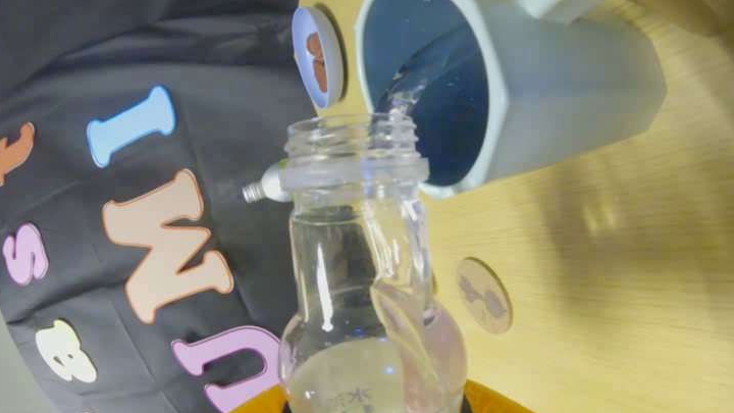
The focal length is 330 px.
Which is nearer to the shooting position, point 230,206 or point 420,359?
point 420,359

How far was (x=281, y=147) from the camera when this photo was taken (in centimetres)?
78.4

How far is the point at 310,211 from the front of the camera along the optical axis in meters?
0.089

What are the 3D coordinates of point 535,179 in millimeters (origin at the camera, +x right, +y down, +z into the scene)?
(125, -26, 228)

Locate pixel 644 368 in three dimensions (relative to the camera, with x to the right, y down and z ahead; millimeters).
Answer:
(204, 127, 150)

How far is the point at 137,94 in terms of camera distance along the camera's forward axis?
70.0cm

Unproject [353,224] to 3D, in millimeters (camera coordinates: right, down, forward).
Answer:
(-4, 5, 87)

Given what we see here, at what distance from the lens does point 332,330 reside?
0.290ft

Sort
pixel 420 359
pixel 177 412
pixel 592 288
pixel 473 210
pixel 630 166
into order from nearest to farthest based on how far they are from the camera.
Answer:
1. pixel 420 359
2. pixel 630 166
3. pixel 592 288
4. pixel 473 210
5. pixel 177 412

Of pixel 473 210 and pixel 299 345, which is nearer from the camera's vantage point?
pixel 299 345

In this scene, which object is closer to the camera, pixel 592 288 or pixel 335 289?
pixel 335 289

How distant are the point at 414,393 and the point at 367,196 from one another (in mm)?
67

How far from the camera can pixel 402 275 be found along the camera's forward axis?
0.090 metres

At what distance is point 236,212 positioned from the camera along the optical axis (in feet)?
2.472

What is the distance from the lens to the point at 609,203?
17.4 cm

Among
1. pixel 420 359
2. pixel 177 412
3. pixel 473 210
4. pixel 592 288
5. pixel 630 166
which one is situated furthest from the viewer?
pixel 177 412

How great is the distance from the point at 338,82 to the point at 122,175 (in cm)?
64.9

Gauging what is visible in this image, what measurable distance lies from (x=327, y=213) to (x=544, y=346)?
0.939ft

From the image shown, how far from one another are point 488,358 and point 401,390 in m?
0.344

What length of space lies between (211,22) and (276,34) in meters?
0.207

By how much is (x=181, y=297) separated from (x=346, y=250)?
806 mm

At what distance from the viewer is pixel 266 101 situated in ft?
2.550

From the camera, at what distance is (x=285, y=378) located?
9.4 cm
